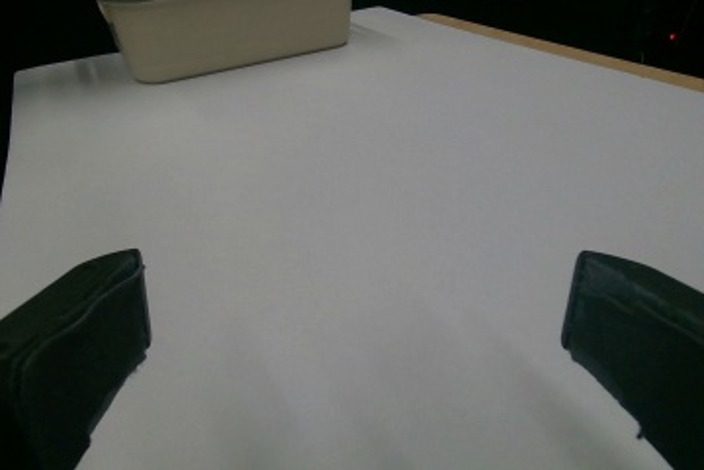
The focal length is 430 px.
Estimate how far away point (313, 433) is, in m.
0.141
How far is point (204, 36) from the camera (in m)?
0.410
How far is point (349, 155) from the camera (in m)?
0.287
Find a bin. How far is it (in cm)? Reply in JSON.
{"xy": [227, 30], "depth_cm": 41.7}
